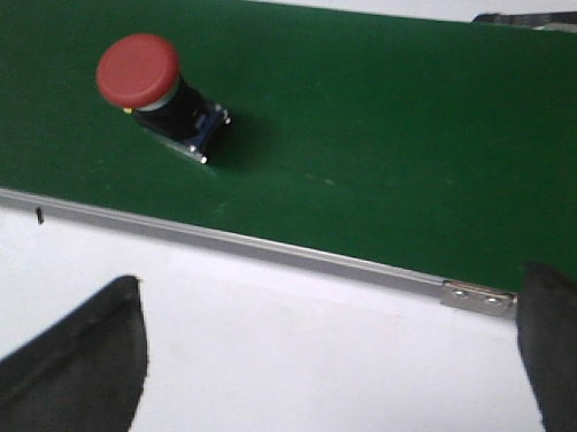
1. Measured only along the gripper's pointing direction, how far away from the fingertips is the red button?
13.9 centimeters
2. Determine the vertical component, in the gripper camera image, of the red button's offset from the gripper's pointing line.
Up by 2.1 centimeters
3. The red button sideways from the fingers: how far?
Left by 8.4 centimeters
